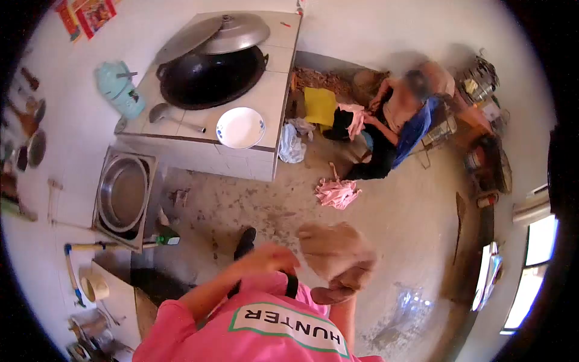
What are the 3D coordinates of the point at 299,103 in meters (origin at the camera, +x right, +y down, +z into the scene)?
(0.172, -0.594, 1.500)

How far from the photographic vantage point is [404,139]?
0.950 metres

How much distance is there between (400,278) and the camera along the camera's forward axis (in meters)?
1.108

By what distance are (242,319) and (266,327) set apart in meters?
0.041

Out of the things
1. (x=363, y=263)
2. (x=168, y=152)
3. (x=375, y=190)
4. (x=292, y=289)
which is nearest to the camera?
(x=363, y=263)

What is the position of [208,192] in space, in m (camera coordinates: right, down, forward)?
(-0.522, 0.143, 1.288)

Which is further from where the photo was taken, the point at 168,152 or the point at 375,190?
the point at 375,190

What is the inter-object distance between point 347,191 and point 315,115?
0.684 m

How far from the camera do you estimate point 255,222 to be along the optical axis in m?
1.243

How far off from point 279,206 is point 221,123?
0.759m

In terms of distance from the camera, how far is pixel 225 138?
69.4cm

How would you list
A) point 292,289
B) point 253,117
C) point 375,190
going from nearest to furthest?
point 292,289, point 253,117, point 375,190

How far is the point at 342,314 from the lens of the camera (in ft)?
1.036

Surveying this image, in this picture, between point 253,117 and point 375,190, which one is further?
point 375,190

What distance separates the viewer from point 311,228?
35.8cm

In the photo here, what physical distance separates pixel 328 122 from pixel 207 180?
3.547ft

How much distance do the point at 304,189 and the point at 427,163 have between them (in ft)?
4.003

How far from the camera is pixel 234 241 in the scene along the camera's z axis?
1.205 meters

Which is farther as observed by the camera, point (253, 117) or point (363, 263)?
point (253, 117)

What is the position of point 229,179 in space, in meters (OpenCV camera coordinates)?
(-0.363, 0.044, 1.312)

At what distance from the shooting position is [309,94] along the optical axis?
1526mm

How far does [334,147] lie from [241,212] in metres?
0.882

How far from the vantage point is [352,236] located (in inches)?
11.87
